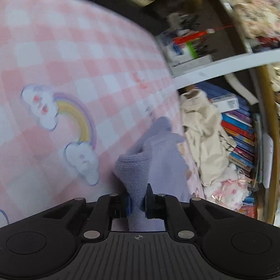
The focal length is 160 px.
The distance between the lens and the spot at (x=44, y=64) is one hundred sixteen millimetres.
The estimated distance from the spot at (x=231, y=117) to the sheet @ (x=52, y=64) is five hundred ninety millimetres.
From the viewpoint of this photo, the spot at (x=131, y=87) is two hundred forty-two millimetres away.
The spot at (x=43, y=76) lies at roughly one hundred thirteen millimetres from the camera.
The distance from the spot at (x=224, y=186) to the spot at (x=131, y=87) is four hundred seventy-four millimetres.
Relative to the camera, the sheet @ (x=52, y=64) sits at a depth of one hundred twenty-three millimetres.
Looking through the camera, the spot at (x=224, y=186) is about five hundred two millimetres away.
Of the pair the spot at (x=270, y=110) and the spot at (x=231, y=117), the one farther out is the spot at (x=231, y=117).
